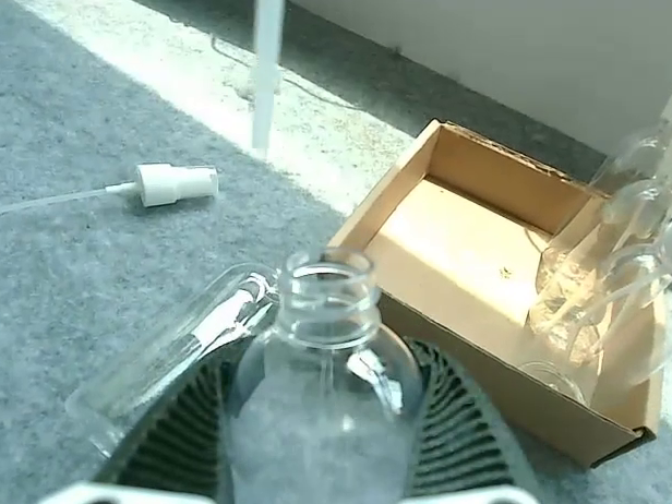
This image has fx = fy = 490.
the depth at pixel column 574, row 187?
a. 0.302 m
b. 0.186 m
a
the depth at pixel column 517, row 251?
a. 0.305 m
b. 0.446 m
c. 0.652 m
a
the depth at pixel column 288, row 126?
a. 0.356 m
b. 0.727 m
a
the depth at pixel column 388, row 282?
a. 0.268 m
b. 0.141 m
a
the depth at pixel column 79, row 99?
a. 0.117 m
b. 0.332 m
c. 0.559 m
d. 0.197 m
b
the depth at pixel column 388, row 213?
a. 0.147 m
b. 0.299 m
b
